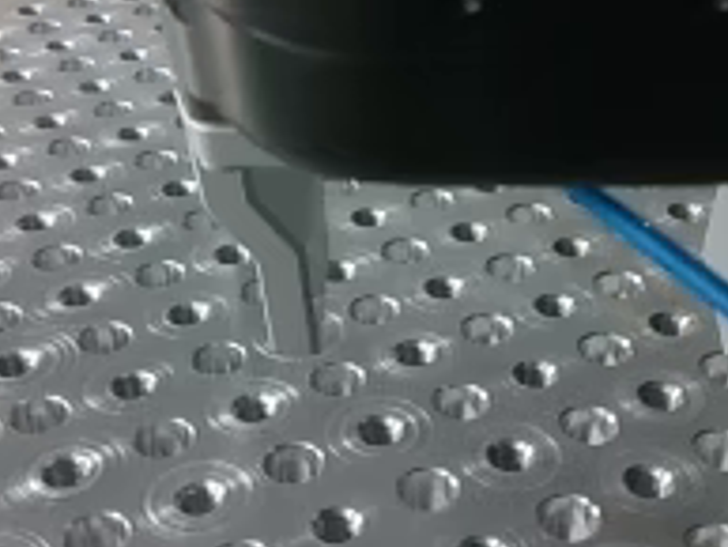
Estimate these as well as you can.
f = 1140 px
> depth of the spot at column 47, row 190
234 mm.
> What's the distance from my viewpoint to the spot at column 699, row 303?
198 mm.
> How far does the spot at column 156, row 450 lie from the point of view of this shot?
171 mm.
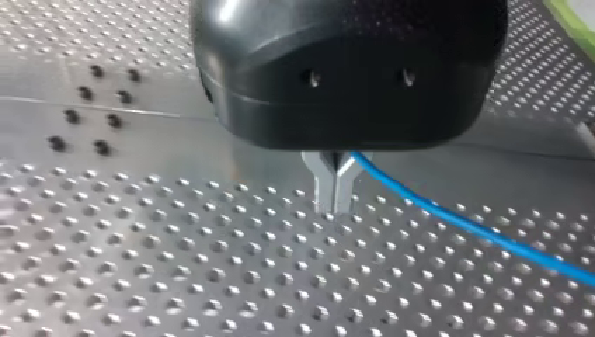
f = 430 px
> depth of the spot at column 236, row 247
263 mm.
> What's the distance from my viewpoint to the spot at column 173, row 282?
241 mm.
> How far does the spot at column 232, row 221 lie from the point of view of this shot?
276 mm.
